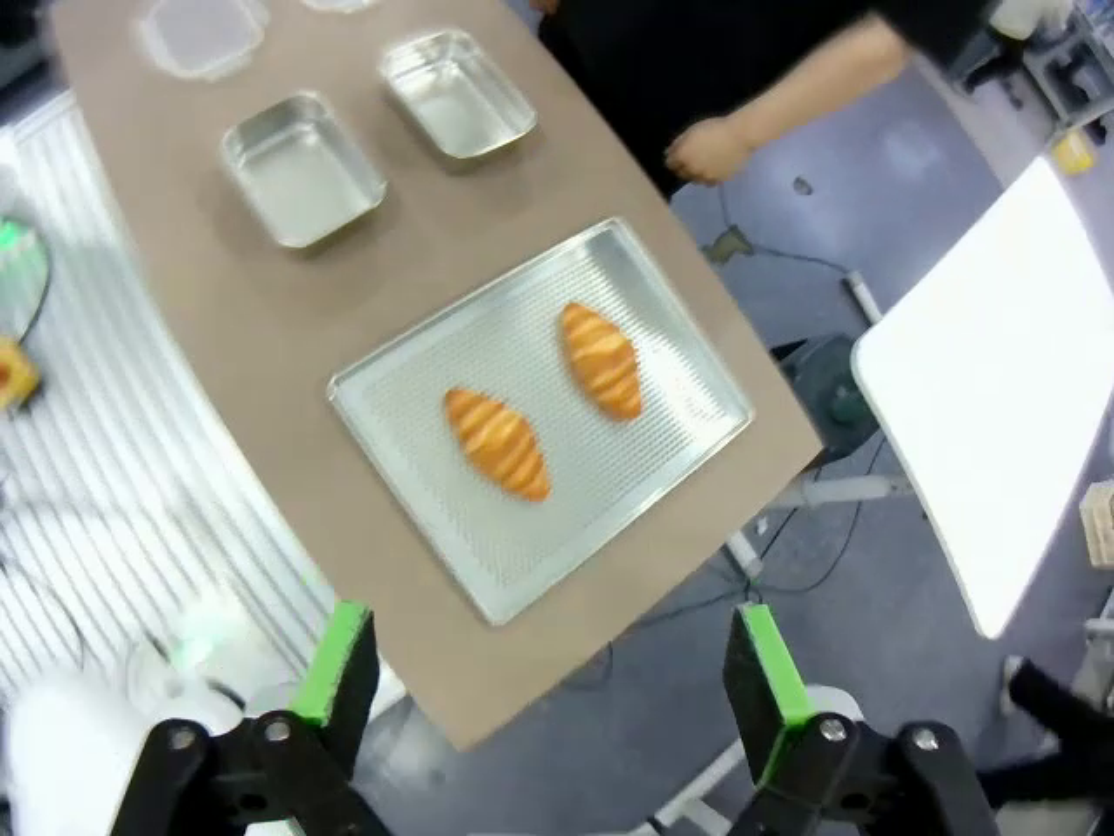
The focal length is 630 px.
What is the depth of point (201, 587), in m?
0.66
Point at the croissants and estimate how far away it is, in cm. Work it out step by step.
Location: (500, 441)
Opposite edges: (471, 390), (529, 501)
Apparent size = √((529 - 471)² + (501 - 390)²) = 125 px
Actual size ≈ 12.7 cm
Distance = focal length · actual size / apparent size = 630 · 12.7 / 125 = 64.0 cm
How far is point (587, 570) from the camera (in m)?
0.67
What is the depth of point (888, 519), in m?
1.94
